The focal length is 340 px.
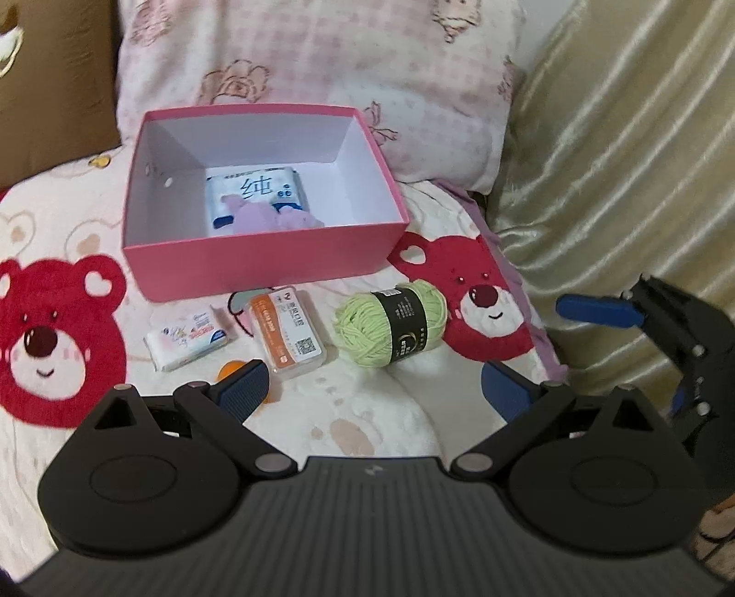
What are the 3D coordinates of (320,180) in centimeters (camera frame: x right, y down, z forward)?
(-7.6, -15.3, 49.2)

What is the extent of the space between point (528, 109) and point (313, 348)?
795 mm

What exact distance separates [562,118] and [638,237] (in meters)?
0.34

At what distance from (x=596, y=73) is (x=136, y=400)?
917 millimetres

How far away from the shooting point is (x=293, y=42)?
0.37m

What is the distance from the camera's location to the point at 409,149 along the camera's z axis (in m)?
0.50

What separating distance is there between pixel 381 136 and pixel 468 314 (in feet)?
0.95

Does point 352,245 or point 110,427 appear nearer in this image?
point 110,427

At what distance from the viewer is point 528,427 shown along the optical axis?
0.07m

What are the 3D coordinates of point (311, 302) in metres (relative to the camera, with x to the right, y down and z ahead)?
(-0.070, 0.022, 0.395)

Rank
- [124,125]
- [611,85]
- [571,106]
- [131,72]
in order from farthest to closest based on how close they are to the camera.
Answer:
[571,106] → [611,85] → [124,125] → [131,72]

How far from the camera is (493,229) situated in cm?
93.4

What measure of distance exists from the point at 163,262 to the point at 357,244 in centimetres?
19.8

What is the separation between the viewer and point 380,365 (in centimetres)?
35.4

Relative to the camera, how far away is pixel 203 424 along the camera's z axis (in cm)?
7.1

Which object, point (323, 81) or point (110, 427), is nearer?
point (110, 427)

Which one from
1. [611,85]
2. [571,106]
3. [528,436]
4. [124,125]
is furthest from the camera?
[571,106]

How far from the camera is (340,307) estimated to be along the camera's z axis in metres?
0.36

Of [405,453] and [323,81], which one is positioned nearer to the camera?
[405,453]

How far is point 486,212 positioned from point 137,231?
2.882 ft

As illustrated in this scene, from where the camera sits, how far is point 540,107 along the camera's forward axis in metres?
0.70

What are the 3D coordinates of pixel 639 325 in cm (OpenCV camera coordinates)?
(16.2, 2.5, 15.9)

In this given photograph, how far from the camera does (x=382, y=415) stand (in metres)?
0.35
